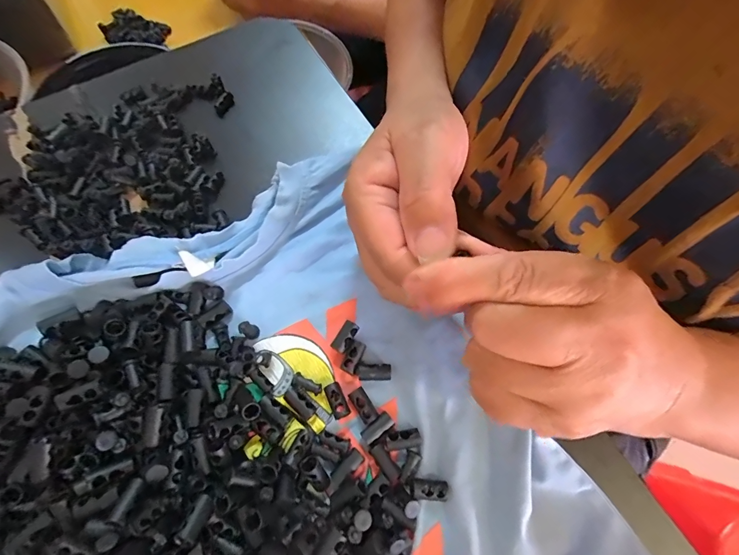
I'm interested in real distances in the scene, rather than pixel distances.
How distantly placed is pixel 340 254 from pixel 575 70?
0.499 feet

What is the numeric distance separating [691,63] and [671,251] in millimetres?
81

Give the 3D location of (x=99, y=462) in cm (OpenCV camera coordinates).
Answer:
(-12.3, 8.4, 16.4)

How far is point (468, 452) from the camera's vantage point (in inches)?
7.24

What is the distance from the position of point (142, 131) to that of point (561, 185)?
0.269 meters

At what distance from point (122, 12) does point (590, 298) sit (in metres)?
0.790

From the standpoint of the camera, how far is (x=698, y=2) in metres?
0.144

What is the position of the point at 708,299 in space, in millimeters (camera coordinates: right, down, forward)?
(161, 10, 171)

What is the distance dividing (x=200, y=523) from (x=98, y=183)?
212 millimetres

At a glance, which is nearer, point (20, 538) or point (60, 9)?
point (20, 538)

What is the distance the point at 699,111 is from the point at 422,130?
0.118 m

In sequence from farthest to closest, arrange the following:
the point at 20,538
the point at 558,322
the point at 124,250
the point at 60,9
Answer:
the point at 60,9 → the point at 124,250 → the point at 20,538 → the point at 558,322

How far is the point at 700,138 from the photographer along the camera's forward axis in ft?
0.505

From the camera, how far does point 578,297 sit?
0.408 ft

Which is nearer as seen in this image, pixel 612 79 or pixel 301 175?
pixel 612 79

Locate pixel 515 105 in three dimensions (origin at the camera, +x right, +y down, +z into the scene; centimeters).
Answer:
(7.6, -8.9, 18.6)

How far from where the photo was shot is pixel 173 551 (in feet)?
0.494

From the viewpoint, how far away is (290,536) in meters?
0.165

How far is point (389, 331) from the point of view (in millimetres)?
208

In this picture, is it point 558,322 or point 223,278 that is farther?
point 223,278

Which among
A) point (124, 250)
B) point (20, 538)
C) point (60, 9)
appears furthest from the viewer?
point (60, 9)

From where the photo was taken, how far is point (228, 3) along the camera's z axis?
547mm

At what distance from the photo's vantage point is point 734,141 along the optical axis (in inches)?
5.75
